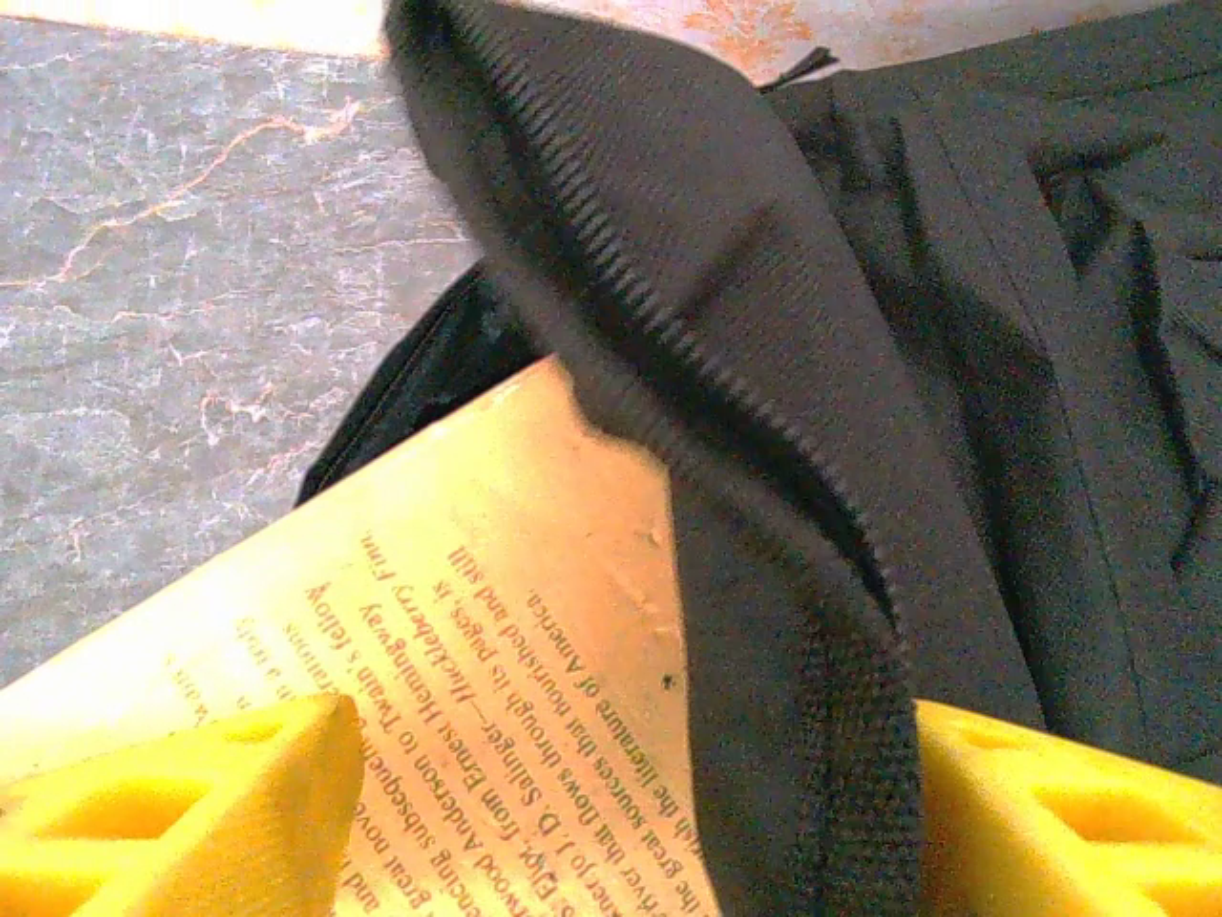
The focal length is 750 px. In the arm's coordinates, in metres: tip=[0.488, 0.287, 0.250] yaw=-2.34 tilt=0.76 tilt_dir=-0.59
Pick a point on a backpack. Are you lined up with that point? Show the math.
Backpack: pixel (1072, 342)
Where the gripper would land if lowered straight down: (712, 696)
Error right in the picture ≈ 0.107 m
Error up in the picture ≈ 0.094 m
Picture right, in the arm's axes = (cos(yaw), sin(yaw)) = (cos(-2.34), sin(-2.34)) = (-0.696, -0.718)
Picture up, in the arm's axes = (-sin(yaw), cos(yaw)) = (0.718, -0.696)
Move = error right × picture right + error up × picture up = 0.107 × (-0.696, -0.718) + 0.094 × (0.718, -0.696) = (-0.007, -0.142) m
Goal = tip + move = (0.488, 0.287) + (-0.007, -0.142) = (0.481, 0.145) m
Distance to move = √((-0.007)² + (-0.142)²) = 0.142 m
Lined up (within 0.02 m)? 0.142 ≥ 0.02, so no
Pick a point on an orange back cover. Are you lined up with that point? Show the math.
Orange back cover: pixel (478, 633)
Where the gripper would land if lowered straight down: (712, 696)
Error right in the picture ≈ -0.021 m
Error up in the picture ≈ 0.013 m
Picture right, in the arm's axes = (cos(yaw), sin(yaw)) = (cos(-2.34), sin(-2.34)) = (-0.696, -0.718)
Picture up, in the arm's axes = (-sin(yaw), cos(yaw)) = (0.718, -0.696)
Move = error right × picture right + error up × picture up = -0.021 × (-0.696, -0.718) + 0.013 × (0.718, -0.696) = (0.024, 0.006) m
Goal = tip + move = (0.488, 0.287) + (0.024, 0.006) = (0.512, 0.293) m
Distance to move = √(0.024² + 0.006²) = 0.025 m
Lined up (within 0.02 m)? 0.025 ≥ 0.02, so no
